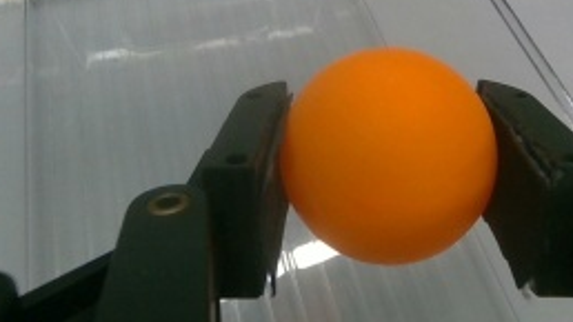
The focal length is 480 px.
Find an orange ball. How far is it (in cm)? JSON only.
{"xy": [389, 141], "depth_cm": 6.9}
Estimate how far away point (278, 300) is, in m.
0.165
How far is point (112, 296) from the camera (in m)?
0.048
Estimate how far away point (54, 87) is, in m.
0.195
